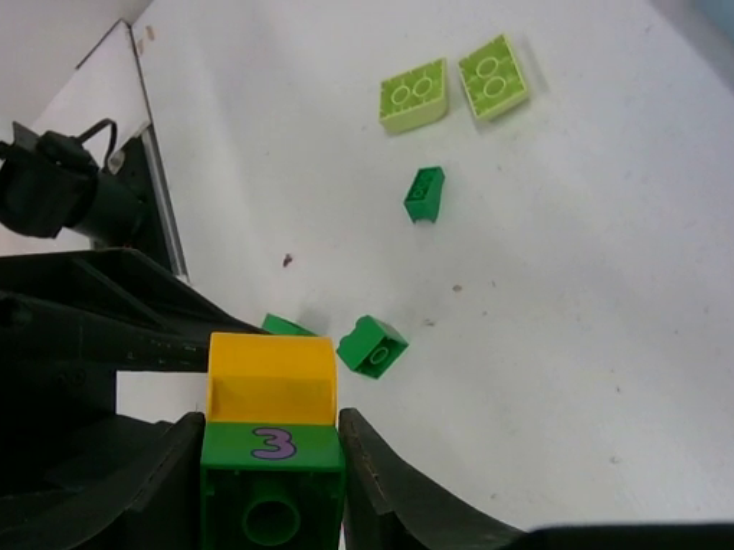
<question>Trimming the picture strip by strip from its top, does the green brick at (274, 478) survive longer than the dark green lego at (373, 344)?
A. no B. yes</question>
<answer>B.</answer>
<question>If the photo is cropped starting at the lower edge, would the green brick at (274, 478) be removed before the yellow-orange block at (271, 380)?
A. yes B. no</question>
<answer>A.</answer>
